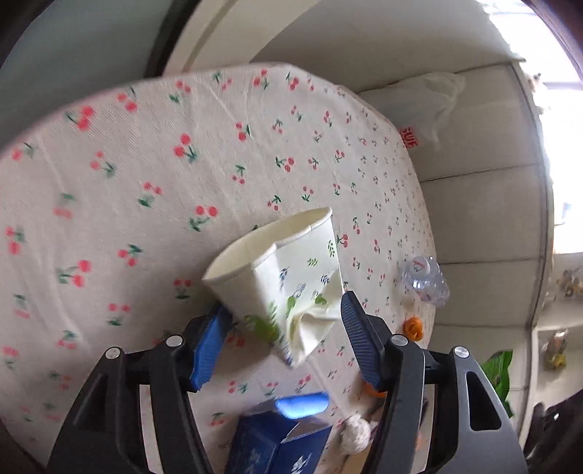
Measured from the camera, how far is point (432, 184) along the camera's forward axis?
0.77 meters

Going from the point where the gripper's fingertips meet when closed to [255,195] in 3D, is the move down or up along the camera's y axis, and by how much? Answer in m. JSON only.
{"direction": "up", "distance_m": 0.065}

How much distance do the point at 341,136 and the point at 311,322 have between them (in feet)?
0.62

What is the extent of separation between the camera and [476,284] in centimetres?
76.3

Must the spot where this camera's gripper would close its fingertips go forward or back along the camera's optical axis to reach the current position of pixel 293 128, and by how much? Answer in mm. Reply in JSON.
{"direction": "forward", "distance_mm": 38}

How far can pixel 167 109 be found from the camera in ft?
0.31

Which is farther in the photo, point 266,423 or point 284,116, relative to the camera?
point 284,116

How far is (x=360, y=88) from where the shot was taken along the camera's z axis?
555mm

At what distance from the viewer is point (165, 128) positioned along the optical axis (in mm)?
97

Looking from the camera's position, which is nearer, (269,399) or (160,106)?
(160,106)

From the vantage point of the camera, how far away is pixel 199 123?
0.369 ft

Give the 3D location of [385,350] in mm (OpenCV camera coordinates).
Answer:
(37, 41, 71)

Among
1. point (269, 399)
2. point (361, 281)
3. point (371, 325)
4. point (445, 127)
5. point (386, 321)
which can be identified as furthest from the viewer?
point (445, 127)

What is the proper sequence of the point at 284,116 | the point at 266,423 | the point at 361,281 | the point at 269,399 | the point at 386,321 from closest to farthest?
the point at 266,423
the point at 269,399
the point at 284,116
the point at 361,281
the point at 386,321

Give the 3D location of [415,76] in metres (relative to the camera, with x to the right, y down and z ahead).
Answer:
(0.414, -0.531, 0.483)

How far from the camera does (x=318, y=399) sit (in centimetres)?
12.9

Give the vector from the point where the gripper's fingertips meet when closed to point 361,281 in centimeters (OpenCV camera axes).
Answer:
(7.6, 0.6, 8.8)

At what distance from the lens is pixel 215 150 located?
124mm

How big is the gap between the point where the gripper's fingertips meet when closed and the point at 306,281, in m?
0.03

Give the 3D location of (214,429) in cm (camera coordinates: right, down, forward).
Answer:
(-4.9, 12.6, 10.6)

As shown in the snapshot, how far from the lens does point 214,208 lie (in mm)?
123

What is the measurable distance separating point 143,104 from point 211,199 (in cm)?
6.9

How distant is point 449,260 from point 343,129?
953mm

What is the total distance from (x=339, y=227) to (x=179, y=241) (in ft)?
0.45

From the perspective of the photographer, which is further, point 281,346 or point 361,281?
point 361,281

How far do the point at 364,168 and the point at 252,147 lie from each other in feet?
0.50

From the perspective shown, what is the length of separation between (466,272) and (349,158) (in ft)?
3.22
